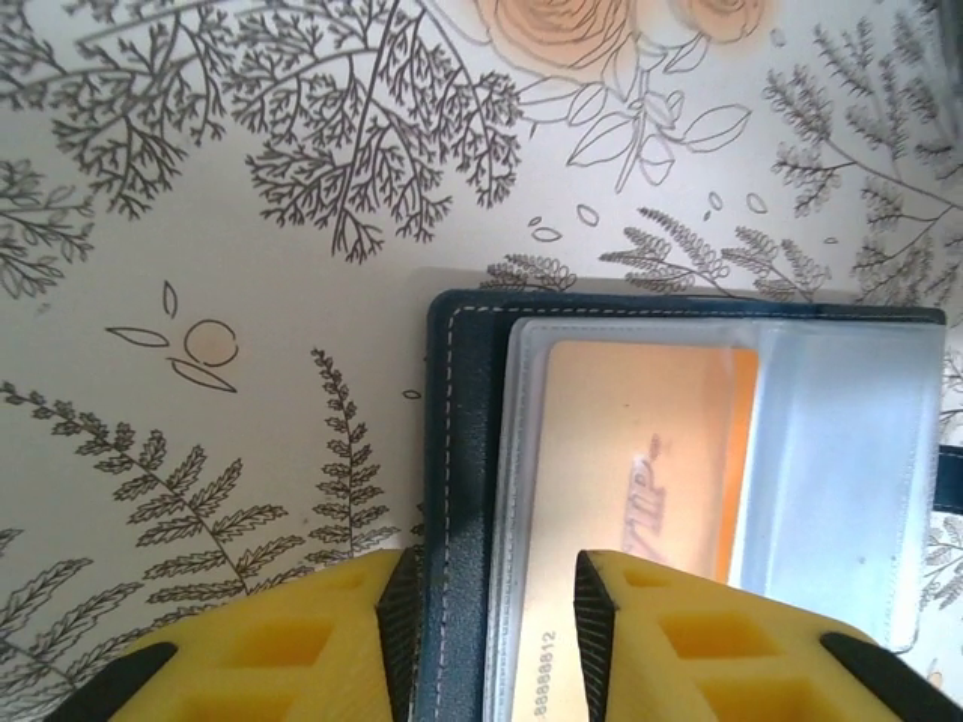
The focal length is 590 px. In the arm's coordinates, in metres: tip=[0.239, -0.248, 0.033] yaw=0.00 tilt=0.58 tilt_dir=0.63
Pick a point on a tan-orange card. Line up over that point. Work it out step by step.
Tan-orange card: pixel (632, 468)
Going straight down, the gripper lands at: (465, 547)
Offset right in the image ≈ 0.034 m
Offset up in the image ≈ 0.010 m
Image right, in the arm's axes = (cos(yaw), sin(yaw)) = (cos(0.00), sin(0.00)) = (1.000, 0.000)
Image up, in the arm's axes = (-sin(yaw), cos(yaw)) = (0.000, 1.000)
Move = offset right × image right + offset up × image up = 0.034 × (1.000, 0.000) + 0.010 × (0.000, 1.000) = (0.034, 0.010) m
Target = tip + move = (0.239, -0.248) + (0.034, 0.010) = (0.273, -0.238) m
Distance to move = √(0.034² + 0.010²) = 0.035 m
Lined up before moving (within 0.02 m)? 0.035 ≥ 0.02, so no
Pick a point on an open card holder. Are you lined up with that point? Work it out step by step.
Open card holder: pixel (462, 453)
Going straight down, the gripper lands at: (465, 547)
Offset right in the image ≈ -0.001 m
Offset up in the image ≈ 0.017 m
Image right, in the arm's axes = (cos(yaw), sin(yaw)) = (cos(0.00), sin(0.00)) = (1.000, 0.000)
Image up, in the arm's axes = (-sin(yaw), cos(yaw)) = (0.000, 1.000)
Move = offset right × image right + offset up × image up = -0.001 × (1.000, 0.000) + 0.017 × (0.000, 1.000) = (-0.001, 0.017) m
Target = tip + move = (0.239, -0.248) + (-0.001, 0.017) = (0.238, -0.231) m
Distance to move = √((-0.001)² + 0.017²) = 0.017 m
Lined up (within 0.02 m)? 0.017 < 0.02, so yes
